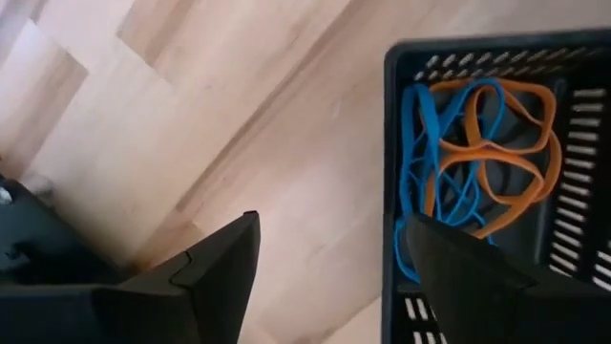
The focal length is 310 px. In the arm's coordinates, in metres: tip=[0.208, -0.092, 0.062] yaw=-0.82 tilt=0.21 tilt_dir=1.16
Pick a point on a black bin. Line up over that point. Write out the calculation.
Black bin: at (560, 58)
Going straight down, the gripper lands at: (336, 186)
Offset right in the image ≈ 0.095 m
Offset up in the image ≈ 0.064 m
Image right, in the arm's axes = (cos(yaw), sin(yaw)) = (cos(-0.82), sin(-0.82)) = (0.682, -0.731)
Image up, in the arm's axes = (-sin(yaw), cos(yaw)) = (0.731, 0.682)
Move = offset right × image right + offset up × image up = 0.095 × (0.682, -0.731) + 0.064 × (0.731, 0.682) = (0.112, -0.026) m
Goal = tip + move = (0.208, -0.092) + (0.112, -0.026) = (0.320, -0.118) m
Length of the move = √(0.112² + (-0.026)²) = 0.115 m
Lined up to begin with (within 0.02 m)? 0.115 ≥ 0.02, so no
